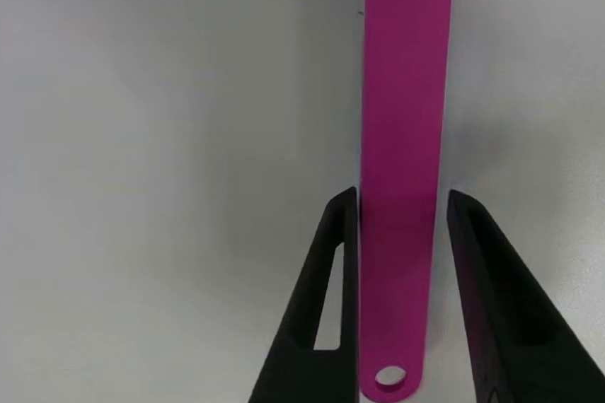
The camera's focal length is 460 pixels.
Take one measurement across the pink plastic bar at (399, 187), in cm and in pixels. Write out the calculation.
Physical size ≈ 1.9 cm
Edge pixels: (360, 186), (437, 188)
Apparent size = √((437 - 360)² + (188 - 186)²) = 77 px
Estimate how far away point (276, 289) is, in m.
0.154
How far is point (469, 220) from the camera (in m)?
0.105
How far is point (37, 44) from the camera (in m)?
0.139
